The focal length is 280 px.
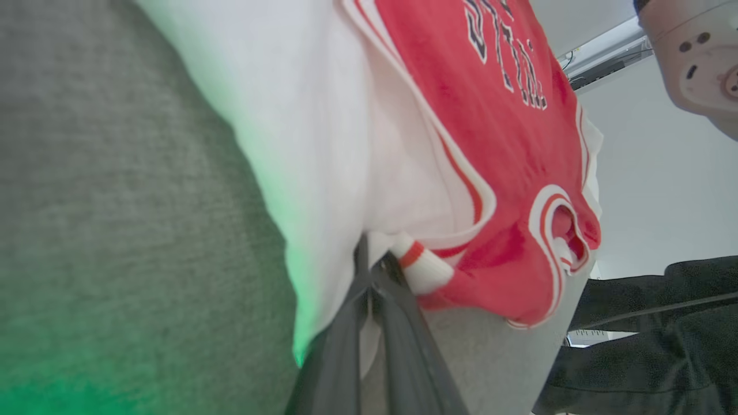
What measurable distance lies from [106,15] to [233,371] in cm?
8.5

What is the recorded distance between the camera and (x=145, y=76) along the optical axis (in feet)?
0.207

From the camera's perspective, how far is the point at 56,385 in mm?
46

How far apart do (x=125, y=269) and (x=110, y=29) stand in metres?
0.053

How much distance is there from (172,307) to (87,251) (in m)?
0.019

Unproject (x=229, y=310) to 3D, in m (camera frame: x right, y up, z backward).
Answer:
(-0.032, -0.025, -0.066)

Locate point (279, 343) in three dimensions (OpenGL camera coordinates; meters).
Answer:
(-0.022, -0.036, -0.072)

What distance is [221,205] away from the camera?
6.8cm

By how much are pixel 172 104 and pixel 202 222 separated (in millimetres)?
28

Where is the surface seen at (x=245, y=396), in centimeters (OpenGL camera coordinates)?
(-2.8, -4.5, -6.5)

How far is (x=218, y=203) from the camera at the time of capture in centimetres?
6.8

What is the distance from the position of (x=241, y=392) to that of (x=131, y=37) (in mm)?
85

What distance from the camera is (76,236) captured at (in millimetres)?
52

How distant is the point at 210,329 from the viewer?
6.3 cm

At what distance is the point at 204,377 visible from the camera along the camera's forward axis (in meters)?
0.061

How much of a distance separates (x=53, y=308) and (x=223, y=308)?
29mm

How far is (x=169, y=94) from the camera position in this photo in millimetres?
65

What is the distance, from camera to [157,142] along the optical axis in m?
0.062
